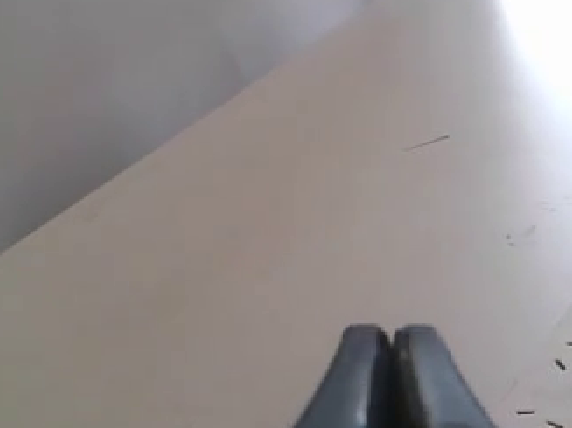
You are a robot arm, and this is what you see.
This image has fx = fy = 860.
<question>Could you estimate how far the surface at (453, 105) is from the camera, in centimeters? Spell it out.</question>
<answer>sixty-nine centimetres</answer>
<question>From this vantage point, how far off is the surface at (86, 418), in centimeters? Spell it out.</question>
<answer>fifty-one centimetres</answer>
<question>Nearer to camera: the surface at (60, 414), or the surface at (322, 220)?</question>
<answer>the surface at (60, 414)</answer>
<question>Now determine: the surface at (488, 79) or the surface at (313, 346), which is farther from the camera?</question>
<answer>the surface at (488, 79)</answer>
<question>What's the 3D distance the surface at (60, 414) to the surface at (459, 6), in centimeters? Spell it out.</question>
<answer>fifty-nine centimetres</answer>
